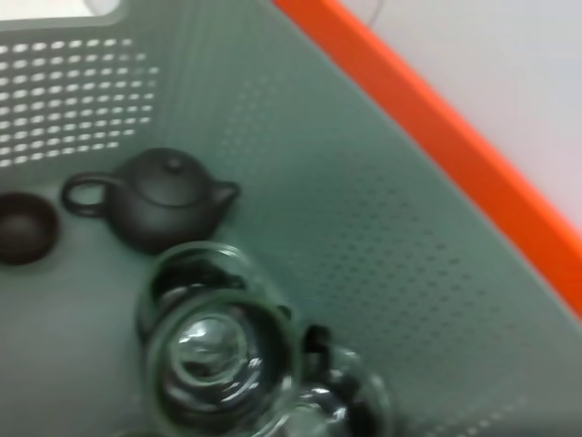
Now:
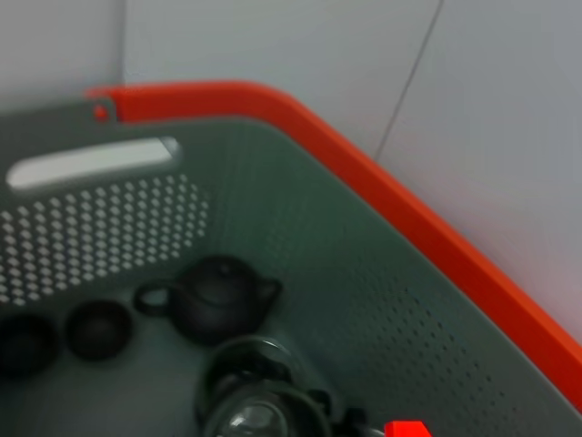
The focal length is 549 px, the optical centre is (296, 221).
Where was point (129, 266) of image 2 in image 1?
[55, 154]
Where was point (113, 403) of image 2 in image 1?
[36, 314]
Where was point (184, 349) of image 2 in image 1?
[123, 255]
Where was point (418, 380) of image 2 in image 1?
[396, 294]
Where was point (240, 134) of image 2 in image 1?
out of view
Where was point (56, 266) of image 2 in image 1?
out of view
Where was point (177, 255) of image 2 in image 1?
[115, 145]
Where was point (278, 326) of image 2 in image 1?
[233, 235]
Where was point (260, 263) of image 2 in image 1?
[215, 162]
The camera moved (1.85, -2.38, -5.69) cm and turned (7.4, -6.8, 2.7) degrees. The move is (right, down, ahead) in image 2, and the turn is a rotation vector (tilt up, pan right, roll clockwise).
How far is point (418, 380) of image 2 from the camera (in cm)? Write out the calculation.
Same point in image 1: (396, 294)
Lens distortion: small
Without the rotation = (396, 294) rotated by (-7.4, 6.8, -2.7) degrees = (474, 365)
Shift in x = 474 - 418 = 56 px
Pixels from centre = 474 - 296 = 178 px
Depth = (focal length * move right - pixels from centre * move ahead) / shift = (549 * 1.85 - 178 * (-5.69)) / 56 = (1015.65 - (-1012.82)) / 56 = 2028.47 / 56 = 36.2 cm
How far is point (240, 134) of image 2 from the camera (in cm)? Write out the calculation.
Same point in image 1: out of view, so can't triangulate
Estimated depth: about 39.5 cm
